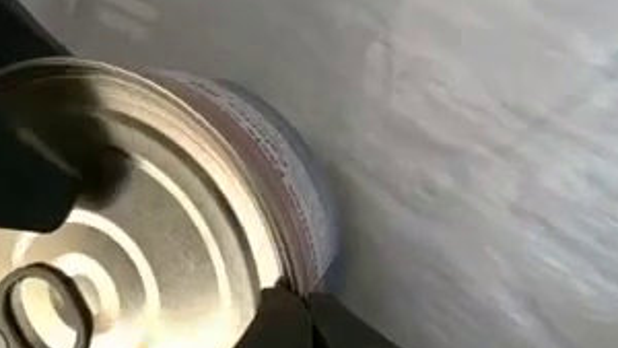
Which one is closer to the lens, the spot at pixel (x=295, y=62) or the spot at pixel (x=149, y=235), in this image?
the spot at pixel (x=149, y=235)
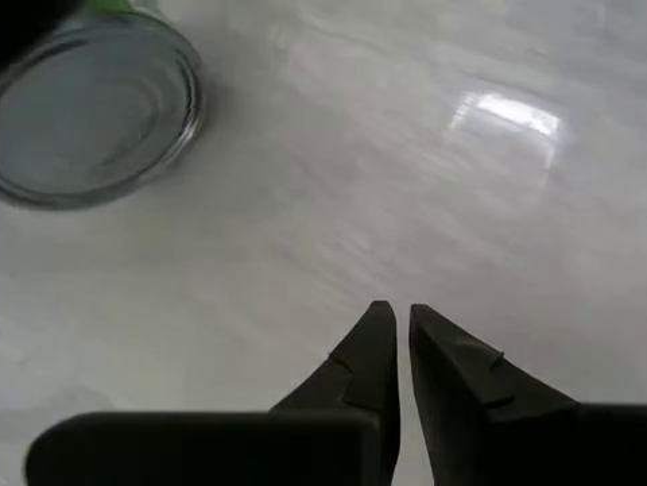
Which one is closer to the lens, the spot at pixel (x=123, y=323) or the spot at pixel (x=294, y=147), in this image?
the spot at pixel (x=294, y=147)
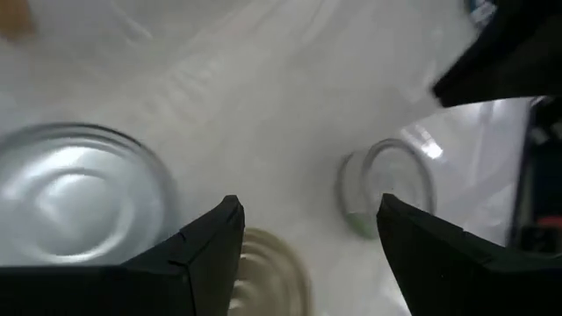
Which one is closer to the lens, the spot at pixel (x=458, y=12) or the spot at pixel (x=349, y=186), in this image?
the spot at pixel (x=349, y=186)
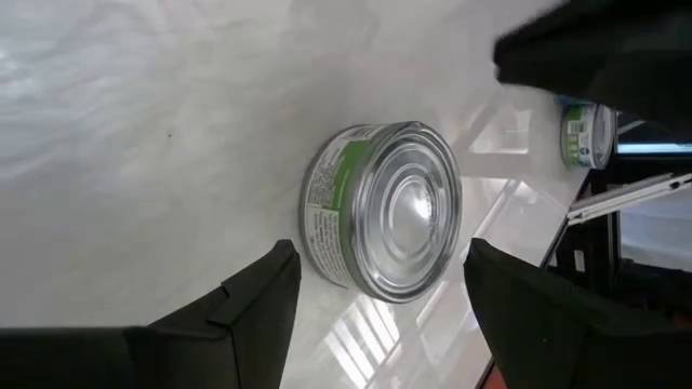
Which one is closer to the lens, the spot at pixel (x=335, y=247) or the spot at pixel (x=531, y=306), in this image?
the spot at pixel (x=531, y=306)
